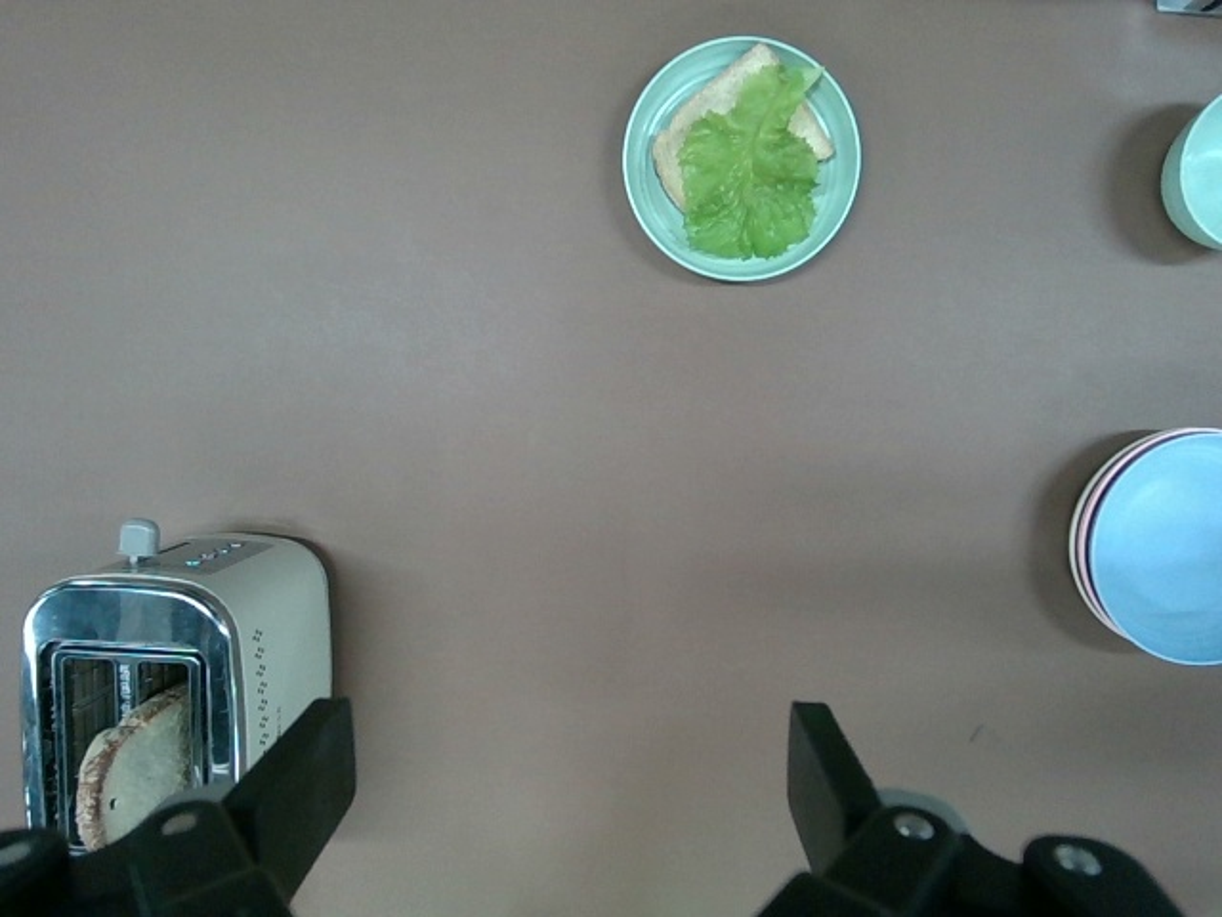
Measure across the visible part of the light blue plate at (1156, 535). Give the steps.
True size ≈ 18.2 cm
Opposite edges: (1155, 447), (1155, 654)
Size in the image = 654 - 447 = 207 px
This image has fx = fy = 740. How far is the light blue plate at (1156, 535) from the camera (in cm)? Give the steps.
Distance = focal length × true size / size in the image = 740 × 18.2 / 207 = 65.1 cm
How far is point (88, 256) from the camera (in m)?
0.65
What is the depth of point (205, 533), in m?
0.68
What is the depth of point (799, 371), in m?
0.66
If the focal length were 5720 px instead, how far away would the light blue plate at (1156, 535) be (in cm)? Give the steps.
Distance = focal length × true size / size in the image = 5720 × 18.2 / 207 = 502.9 cm
